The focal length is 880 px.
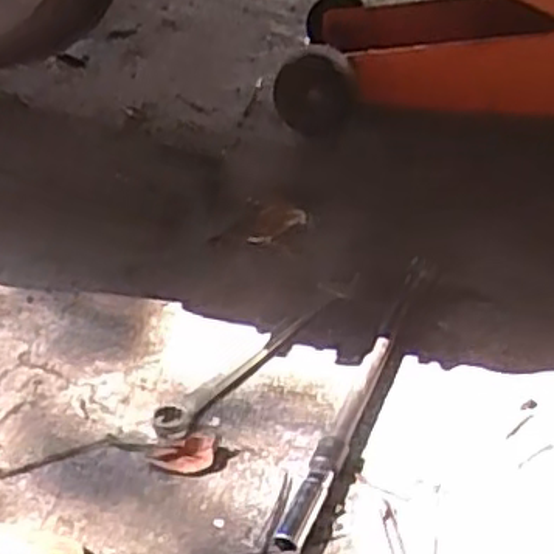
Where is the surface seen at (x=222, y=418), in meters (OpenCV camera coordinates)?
(-0.039, 0.103, 0.645)

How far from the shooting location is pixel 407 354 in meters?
0.69

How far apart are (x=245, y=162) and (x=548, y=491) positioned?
57.3 cm

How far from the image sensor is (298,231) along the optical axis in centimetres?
82.7

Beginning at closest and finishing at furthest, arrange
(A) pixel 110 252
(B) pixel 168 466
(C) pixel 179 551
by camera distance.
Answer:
1. (C) pixel 179 551
2. (B) pixel 168 466
3. (A) pixel 110 252

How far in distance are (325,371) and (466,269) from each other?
0.701 ft

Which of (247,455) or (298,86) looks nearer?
(247,455)

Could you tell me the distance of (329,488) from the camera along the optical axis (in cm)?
57.2

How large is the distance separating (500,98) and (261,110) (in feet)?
0.92

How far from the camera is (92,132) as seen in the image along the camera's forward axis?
106.3 cm

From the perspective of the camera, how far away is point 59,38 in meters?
0.59

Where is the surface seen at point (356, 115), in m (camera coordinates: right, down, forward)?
(0.092, -0.184, 1.007)

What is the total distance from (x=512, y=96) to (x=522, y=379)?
43.2cm

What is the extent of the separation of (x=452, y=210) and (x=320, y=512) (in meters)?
0.42

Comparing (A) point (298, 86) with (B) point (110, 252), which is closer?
(B) point (110, 252)

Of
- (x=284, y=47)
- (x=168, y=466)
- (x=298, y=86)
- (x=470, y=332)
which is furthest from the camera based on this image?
(x=284, y=47)

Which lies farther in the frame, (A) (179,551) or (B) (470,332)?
(B) (470,332)

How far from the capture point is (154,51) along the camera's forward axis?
1.19 metres

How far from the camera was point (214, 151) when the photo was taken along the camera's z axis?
3.402ft

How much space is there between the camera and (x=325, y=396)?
0.66m

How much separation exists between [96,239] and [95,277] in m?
0.09

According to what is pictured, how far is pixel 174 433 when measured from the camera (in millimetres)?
629

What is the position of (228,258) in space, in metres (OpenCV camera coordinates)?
(-0.043, -0.017, 0.820)
